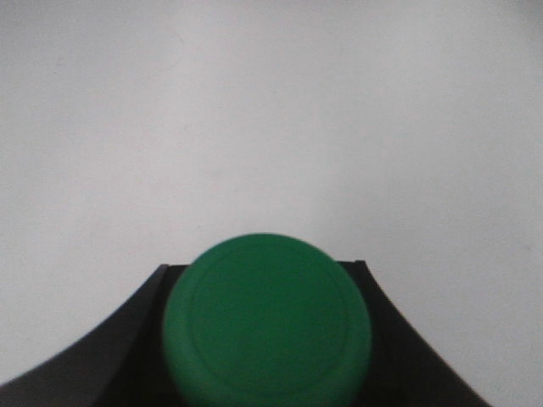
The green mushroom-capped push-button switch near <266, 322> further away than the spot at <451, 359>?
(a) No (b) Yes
(a) No
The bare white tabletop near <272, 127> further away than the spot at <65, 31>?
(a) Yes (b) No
(b) No
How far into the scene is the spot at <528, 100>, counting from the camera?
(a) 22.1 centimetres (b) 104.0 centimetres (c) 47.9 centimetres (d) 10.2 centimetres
(a) 22.1 centimetres
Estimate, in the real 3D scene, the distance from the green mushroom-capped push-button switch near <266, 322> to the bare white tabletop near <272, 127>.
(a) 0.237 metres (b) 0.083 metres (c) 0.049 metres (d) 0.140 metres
(d) 0.140 metres
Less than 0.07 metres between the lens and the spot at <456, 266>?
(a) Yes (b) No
(b) No
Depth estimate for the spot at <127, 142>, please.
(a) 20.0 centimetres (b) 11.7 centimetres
(a) 20.0 centimetres
